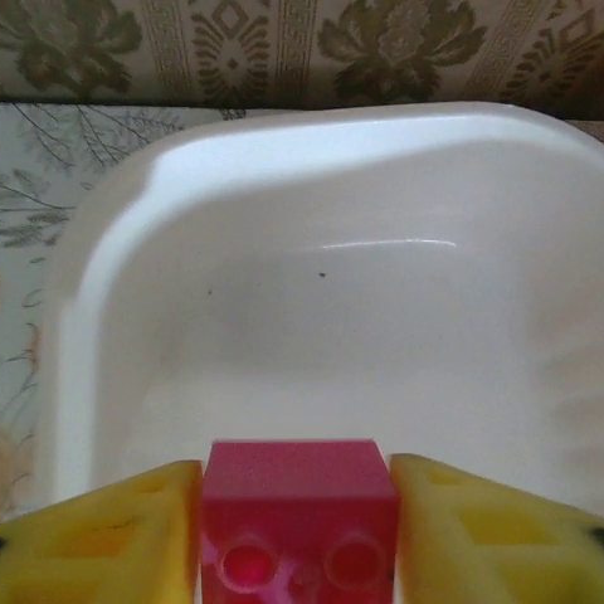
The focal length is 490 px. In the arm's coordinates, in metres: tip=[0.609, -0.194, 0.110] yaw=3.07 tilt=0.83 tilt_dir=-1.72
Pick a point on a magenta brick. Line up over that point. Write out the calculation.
Magenta brick: at (297, 485)
Going straight down, the gripper lands at: (296, 482)
Error right in the picture ≈ -0.001 m
Error up in the picture ≈ -0.001 m
Picture right, in the arm's axes = (cos(yaw), sin(yaw)) = (cos(3.07), sin(3.07)) = (-0.997, 0.072)
Picture up, in the arm's axes = (-sin(yaw), cos(yaw)) = (-0.072, -0.997)
Move = error right × picture right + error up × picture up = -0.001 × (-0.997, 0.072) + (-0.001) × (-0.072, -0.997) = (0.001, 0.001) m
New position = tip + move = (0.609, -0.194) + (0.001, 0.001) = (0.610, -0.193) m
Length of the move = √(0.001² + 0.001²) = 0.001 m
Lined up before moving (within 0.02 m)? 0.001 < 0.02, so yes
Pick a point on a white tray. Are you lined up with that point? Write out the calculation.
White tray: at (384, 316)
Going straight down, the gripper lands at: (296, 482)
Error right in the picture ≈ 0.040 m
Error up in the picture ≈ 0.060 m
Picture right, in the arm's axes = (cos(yaw), sin(yaw)) = (cos(3.07), sin(3.07)) = (-0.997, 0.072)
Picture up, in the arm's axes = (-sin(yaw), cos(yaw)) = (-0.072, -0.997)
Move = error right × picture right + error up × picture up = 0.040 × (-0.997, 0.072) + 0.060 × (-0.072, -0.997) = (-0.044, -0.057) m
New position = tip + move = (0.609, -0.194) + (-0.044, -0.057) = (0.565, -0.251) m
Length of the move = √((-0.044)² + (-0.057)²) = 0.072 m
Lined up (within 0.02 m)? 0.072 ≥ 0.02, so no
